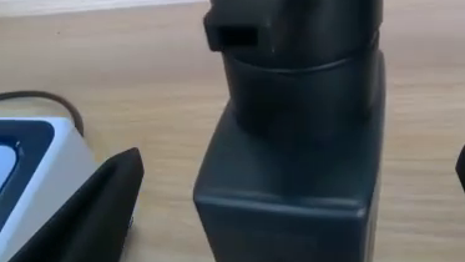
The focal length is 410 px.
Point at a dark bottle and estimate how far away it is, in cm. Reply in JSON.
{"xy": [287, 185], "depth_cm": 7.6}
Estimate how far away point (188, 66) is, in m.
0.338
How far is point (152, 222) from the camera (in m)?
0.220
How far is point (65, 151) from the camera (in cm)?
15.4
